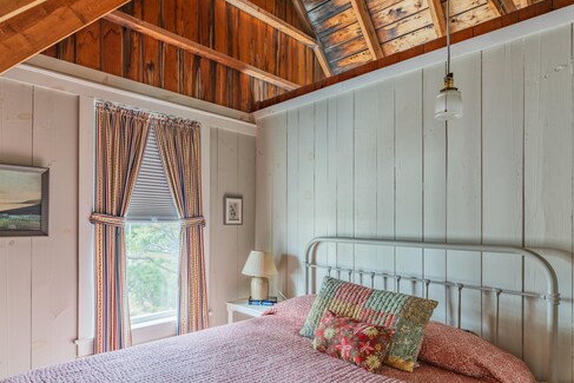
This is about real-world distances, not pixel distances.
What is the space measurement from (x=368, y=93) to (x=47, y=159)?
223 centimetres

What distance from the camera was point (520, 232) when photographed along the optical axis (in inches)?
78.0

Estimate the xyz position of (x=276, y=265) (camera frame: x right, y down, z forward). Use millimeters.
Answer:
(-103, 678, 3177)

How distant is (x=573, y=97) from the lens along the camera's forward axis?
6.20 feet

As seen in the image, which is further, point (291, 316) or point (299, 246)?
point (299, 246)

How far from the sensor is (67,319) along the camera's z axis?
2187 millimetres

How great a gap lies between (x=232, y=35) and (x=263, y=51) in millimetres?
371

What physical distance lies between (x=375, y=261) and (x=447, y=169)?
76 cm

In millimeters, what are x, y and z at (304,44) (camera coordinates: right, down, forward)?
(179, -1595, 3968)

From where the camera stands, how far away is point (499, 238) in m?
2.04

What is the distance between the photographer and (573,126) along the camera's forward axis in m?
1.88

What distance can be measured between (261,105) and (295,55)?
823 mm

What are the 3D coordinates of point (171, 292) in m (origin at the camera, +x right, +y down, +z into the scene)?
(-0.96, 0.84, 2.83)

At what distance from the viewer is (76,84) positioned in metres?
2.31

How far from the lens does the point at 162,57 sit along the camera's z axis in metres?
2.85

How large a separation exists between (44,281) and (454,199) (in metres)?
2.59

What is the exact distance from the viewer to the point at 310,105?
120 inches

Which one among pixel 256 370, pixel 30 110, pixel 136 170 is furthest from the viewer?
pixel 136 170

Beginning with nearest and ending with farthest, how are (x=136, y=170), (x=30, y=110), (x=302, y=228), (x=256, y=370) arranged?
(x=256, y=370) < (x=30, y=110) < (x=136, y=170) < (x=302, y=228)

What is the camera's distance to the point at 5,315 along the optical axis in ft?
6.39

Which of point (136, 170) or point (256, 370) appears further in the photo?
point (136, 170)

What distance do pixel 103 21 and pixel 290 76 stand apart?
1868mm

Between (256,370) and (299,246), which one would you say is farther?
(299,246)
